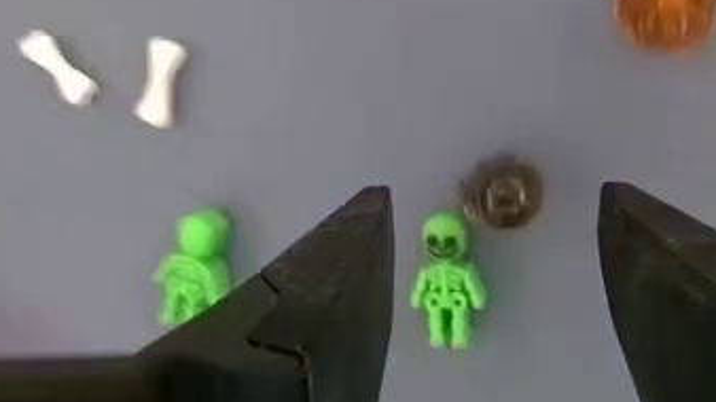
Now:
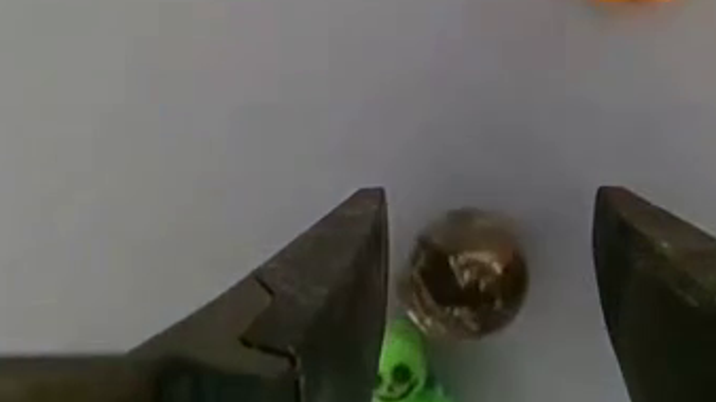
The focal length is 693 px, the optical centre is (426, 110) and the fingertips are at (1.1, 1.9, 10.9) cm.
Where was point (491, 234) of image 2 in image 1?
[524, 169]
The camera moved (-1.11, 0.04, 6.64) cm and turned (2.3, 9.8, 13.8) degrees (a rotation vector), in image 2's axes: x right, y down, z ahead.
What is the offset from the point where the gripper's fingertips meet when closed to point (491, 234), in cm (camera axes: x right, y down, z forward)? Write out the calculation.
In image 1: (524, 169)
Lens distortion: small
Without the rotation = (524, 169) rotated by (-2.3, -9.8, -13.8) degrees = (421, 185)
Parallax in x = 421 - 491 = -70 px
Pixels from centre = 421 - 426 = -5 px
Depth = (focal length * move right - pixels from centre * move ahead) / parallax = (693 * (-1.11) - (-5) * 6.64) / (-70) = (-769.23 - (-33.2)) / (-70) = -736.03 / (-70) = 10.5 cm
Right of the camera = (x - centre x) * depth / focal length = (491 - 426) * 10.5 / 693 = 1.0 cm
Down from the camera = (y - centre y) * depth / focal length = (234 - 110) * 10.5 / 693 = 1.9 cm
Offset = (right, down, depth) - fingertips = (1.0, 1.9, 10.5) - (1.1, 1.9, 10.9) = (-0.1, 0.0, -0.4) cm
Between the fingers? yes
